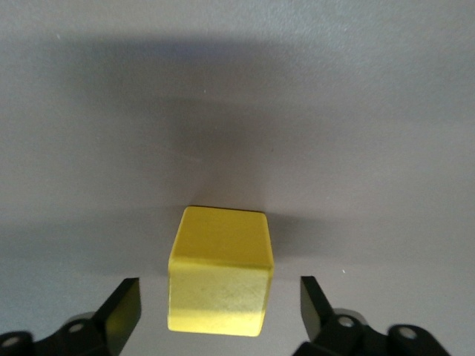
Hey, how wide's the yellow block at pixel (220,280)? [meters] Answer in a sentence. Width-wise, the yellow block at pixel (220,280) comes in at 0.050m.
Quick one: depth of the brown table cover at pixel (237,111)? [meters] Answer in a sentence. From the viewpoint of this photo, the brown table cover at pixel (237,111) is 0.151m away.
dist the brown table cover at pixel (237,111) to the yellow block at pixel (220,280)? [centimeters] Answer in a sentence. The straight-line distance between the brown table cover at pixel (237,111) and the yellow block at pixel (220,280) is 8.5cm.
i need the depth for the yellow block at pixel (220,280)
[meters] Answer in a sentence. Seen from the camera, the yellow block at pixel (220,280) lies at a depth of 0.136m.
